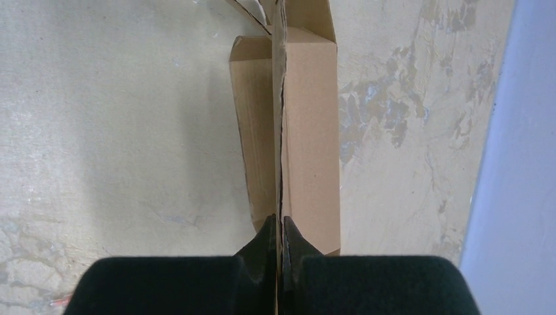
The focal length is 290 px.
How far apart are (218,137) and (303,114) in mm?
113

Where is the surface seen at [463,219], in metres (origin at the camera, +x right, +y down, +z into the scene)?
(0.308, 0.099, 0.482)

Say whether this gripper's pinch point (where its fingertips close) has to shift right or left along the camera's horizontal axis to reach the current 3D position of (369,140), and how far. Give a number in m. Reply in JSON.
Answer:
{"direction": "right", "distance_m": 0.111}

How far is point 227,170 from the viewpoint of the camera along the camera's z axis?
298mm

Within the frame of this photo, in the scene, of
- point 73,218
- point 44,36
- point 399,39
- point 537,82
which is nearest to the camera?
point 44,36

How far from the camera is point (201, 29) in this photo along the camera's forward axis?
258mm

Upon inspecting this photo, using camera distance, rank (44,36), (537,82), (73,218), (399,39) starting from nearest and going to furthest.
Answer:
(44,36) < (73,218) < (399,39) < (537,82)

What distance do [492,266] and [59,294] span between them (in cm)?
61.7

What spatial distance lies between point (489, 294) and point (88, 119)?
0.647 meters

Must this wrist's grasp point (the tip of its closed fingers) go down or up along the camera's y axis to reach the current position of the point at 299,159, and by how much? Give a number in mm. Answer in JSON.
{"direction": "up", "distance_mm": 27}

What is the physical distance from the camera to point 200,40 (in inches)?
10.23

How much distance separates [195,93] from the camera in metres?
0.269

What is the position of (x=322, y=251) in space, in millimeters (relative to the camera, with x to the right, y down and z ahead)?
(35, 79, 250)

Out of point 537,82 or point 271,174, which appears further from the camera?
point 537,82

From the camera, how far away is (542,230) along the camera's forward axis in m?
0.422

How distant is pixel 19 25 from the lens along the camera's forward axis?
210 millimetres

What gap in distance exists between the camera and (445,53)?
0.379 meters

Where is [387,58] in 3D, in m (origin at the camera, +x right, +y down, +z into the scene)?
(0.127, -0.125, 0.344)

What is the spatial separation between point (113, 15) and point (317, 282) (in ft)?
0.910

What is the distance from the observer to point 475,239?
0.502 meters

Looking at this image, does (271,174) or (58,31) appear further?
(271,174)

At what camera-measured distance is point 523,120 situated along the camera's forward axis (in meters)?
0.438

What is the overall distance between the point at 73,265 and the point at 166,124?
0.157m

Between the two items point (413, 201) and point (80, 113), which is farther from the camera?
point (413, 201)

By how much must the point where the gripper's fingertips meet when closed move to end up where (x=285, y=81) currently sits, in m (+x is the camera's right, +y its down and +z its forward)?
(0.003, -0.080, 0.046)

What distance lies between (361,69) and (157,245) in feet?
0.972

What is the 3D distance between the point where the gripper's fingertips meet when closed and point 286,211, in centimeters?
7.2
